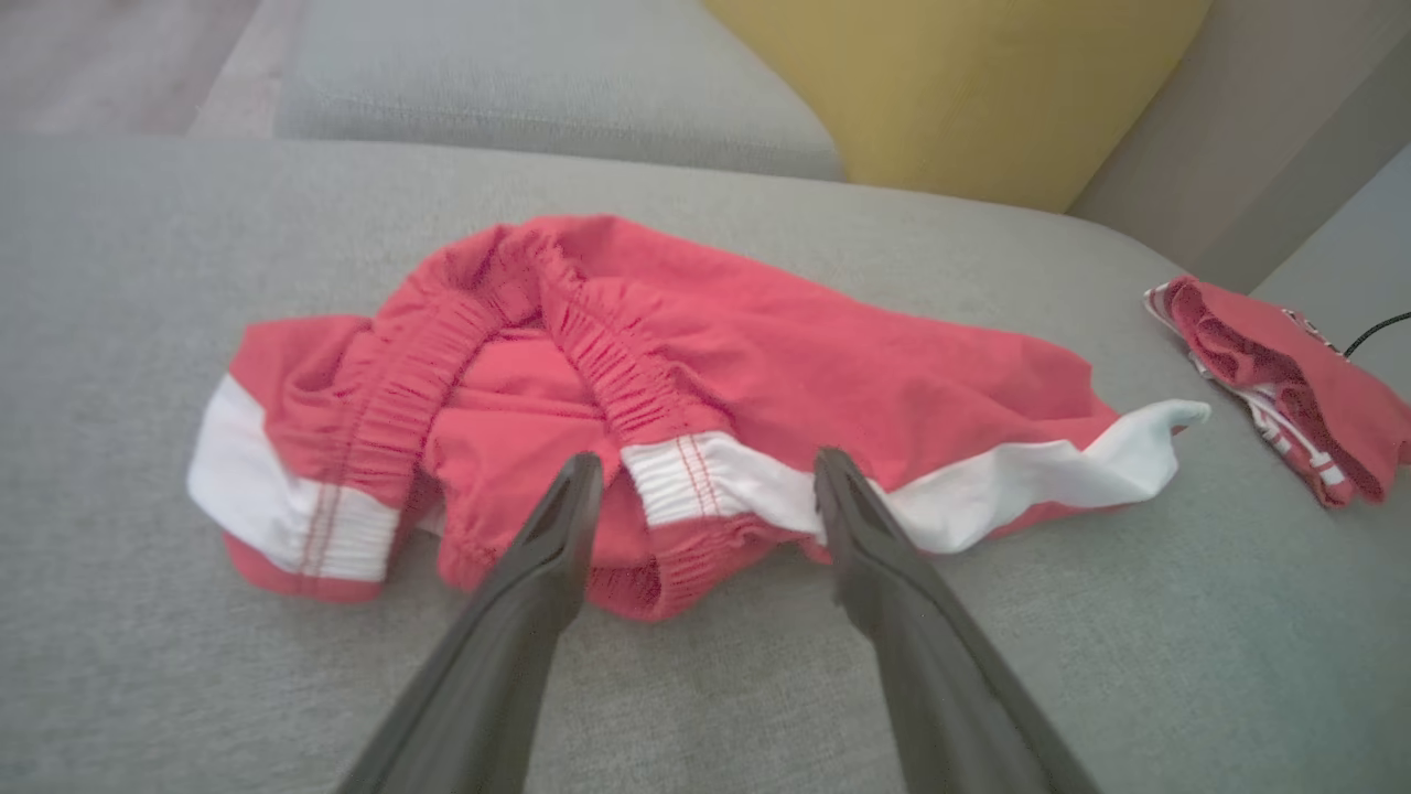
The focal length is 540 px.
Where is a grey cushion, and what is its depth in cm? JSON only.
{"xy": [595, 78], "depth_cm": 49.5}
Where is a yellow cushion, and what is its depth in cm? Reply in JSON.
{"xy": [977, 97], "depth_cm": 53.7}
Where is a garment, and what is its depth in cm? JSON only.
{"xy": [580, 334], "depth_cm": 14.9}
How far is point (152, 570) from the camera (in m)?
0.129
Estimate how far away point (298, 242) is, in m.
0.219
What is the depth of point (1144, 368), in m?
0.324
